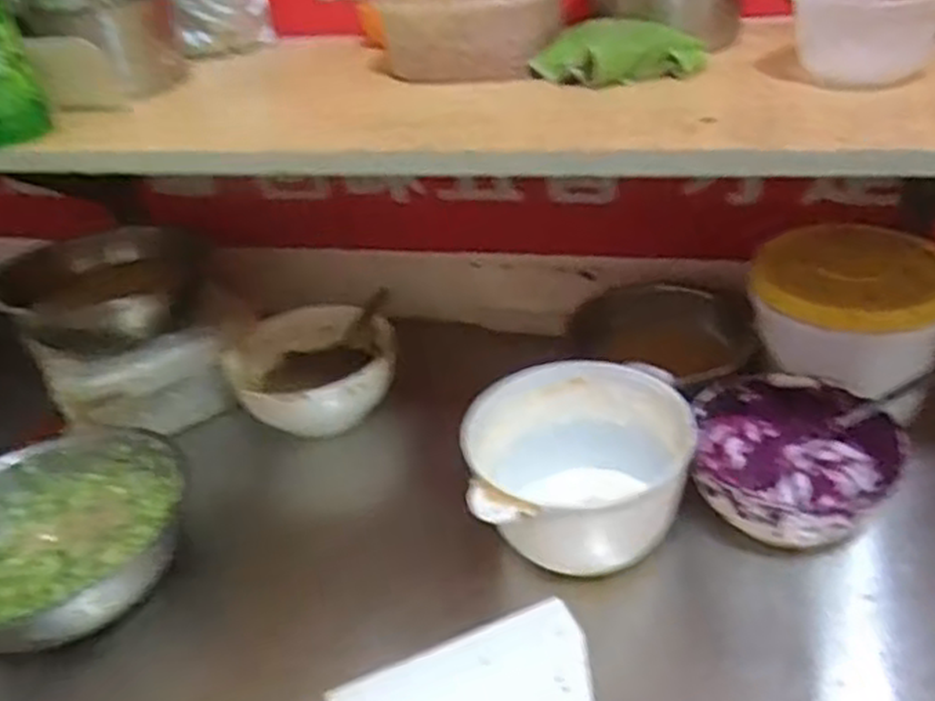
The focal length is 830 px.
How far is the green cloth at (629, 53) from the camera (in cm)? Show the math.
Edge pixels: (529, 63), (702, 43)
Real size: about 13.9 cm
Apparent size = sqrt((702 - 529)^2 + (63 - 43)^2) = 174 px
Distance from the camera = focal length * real size / apparent size = 830 * 13.9 / 174 = 66.3 cm
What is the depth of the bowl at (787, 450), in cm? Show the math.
Edge pixels: (693, 461), (907, 461)
Real size: about 18.9 cm
Apparent size = 907 - 693 = 214 px
Distance from the camera = focal length * real size / apparent size = 830 * 18.9 / 214 = 73.3 cm
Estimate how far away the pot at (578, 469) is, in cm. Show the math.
Edge pixels: (459, 445), (696, 445)
Real size: about 20.7 cm
Apparent size = 696 - 459 = 237 px
Distance from the camera = focal length * real size / apparent size = 830 * 20.7 / 237 = 72.5 cm
